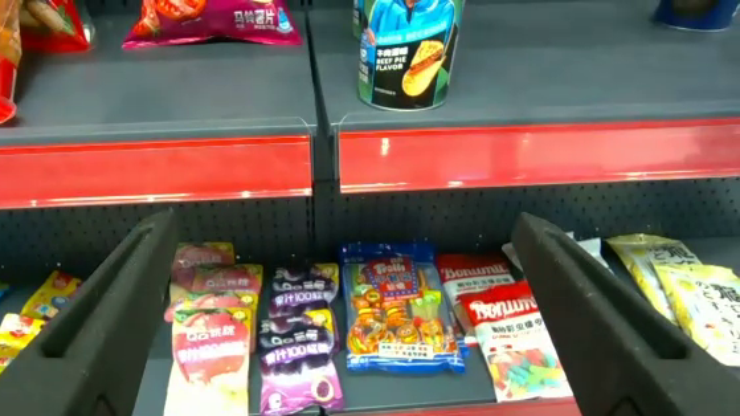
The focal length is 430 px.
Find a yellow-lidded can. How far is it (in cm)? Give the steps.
Location: (408, 60)
Endpoints: (359, 54), (453, 54)
Apparent size = 453 - 359 = 94 px
True size ≈ 6.2 cm
Distance = focal length · true size / apparent size = 430 · 6.2 / 94 = 28.4 cm
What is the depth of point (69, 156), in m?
0.280
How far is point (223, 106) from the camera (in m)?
0.308
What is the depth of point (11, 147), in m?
0.280
